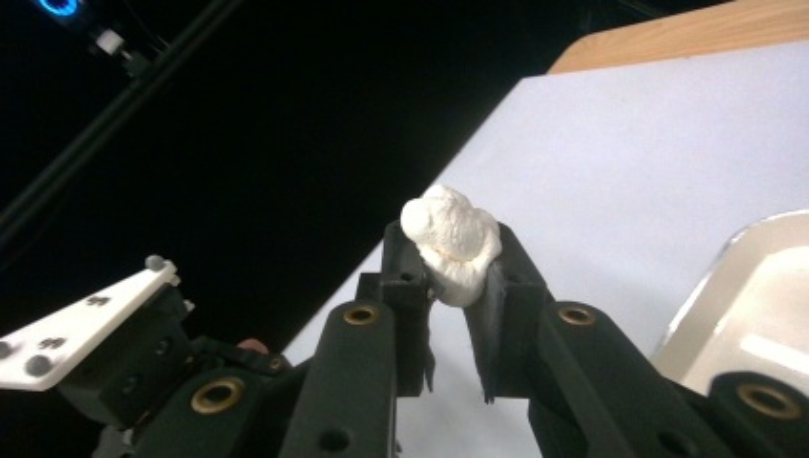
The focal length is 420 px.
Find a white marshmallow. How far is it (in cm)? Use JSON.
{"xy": [451, 229], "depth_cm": 9.1}
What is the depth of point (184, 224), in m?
0.91
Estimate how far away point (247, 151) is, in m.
0.92
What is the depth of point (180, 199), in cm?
89.4
